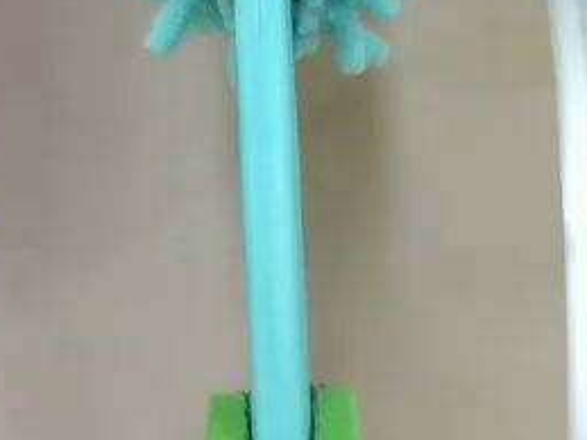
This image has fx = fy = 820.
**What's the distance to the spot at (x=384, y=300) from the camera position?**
385 mm

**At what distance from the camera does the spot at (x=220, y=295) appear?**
384 mm

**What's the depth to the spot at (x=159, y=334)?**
380 mm

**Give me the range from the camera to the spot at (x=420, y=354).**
380 mm

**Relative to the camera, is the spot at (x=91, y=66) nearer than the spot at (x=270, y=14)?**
no

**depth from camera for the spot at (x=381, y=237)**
390 mm

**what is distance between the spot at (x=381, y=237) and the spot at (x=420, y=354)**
59 mm

